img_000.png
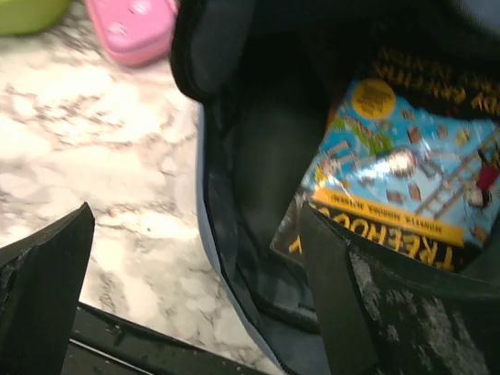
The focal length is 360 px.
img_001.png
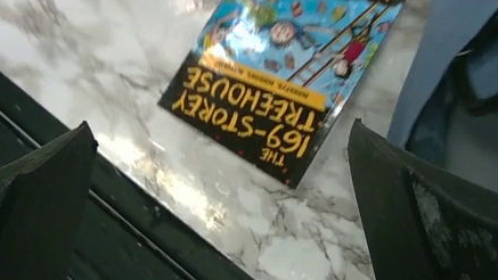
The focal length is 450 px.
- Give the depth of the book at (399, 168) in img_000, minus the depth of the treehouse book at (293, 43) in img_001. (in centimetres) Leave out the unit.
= -9.4
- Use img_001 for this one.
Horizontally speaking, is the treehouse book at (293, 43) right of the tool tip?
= Yep.
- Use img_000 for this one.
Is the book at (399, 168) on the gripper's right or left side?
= right
